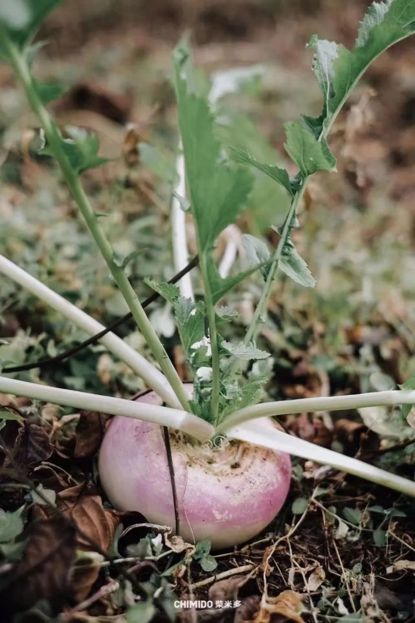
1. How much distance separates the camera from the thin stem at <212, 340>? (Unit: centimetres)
41.6
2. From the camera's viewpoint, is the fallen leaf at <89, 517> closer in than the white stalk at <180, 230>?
Yes
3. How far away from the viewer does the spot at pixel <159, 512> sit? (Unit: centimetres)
43.0
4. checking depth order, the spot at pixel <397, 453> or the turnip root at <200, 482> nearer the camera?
turnip root at <200, 482>
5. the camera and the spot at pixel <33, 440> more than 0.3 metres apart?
Yes
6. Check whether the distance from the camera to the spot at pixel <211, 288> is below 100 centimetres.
Yes
